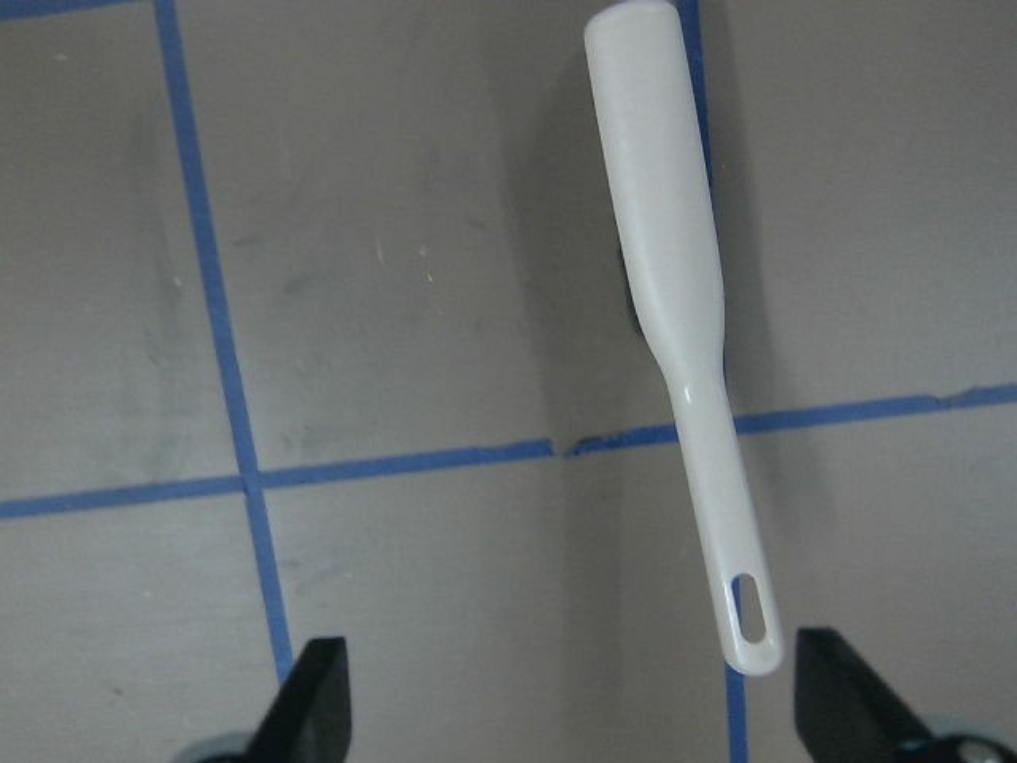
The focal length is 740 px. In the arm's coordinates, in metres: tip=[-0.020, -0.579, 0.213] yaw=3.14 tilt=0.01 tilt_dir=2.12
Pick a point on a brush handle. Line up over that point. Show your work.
Brush handle: at (644, 102)
Going straight down, the gripper lands at: (536, 449)
Gap right in the picture ≈ 0.045 m
Gap up in the picture ≈ 0.152 m
Picture right, in the arm's axes = (cos(yaw), sin(yaw)) = (cos(3.14), sin(3.14)) = (-1.000, 0.002)
Picture up, in the arm's axes = (-sin(yaw), cos(yaw)) = (-0.002, -1.000)
Move = gap right × picture right + gap up × picture up = 0.045 × (-1.000, 0.002) + 0.152 × (-0.002, -1.000) = (-0.045, -0.152) m
Target = tip + move = (-0.020, -0.579) + (-0.045, -0.152) = (-0.065, -0.731) m
Length of the move = √((-0.045)² + (-0.152)²) = 0.159 m
Lined up already (within 0.02 m)? 0.159 ≥ 0.02, so no
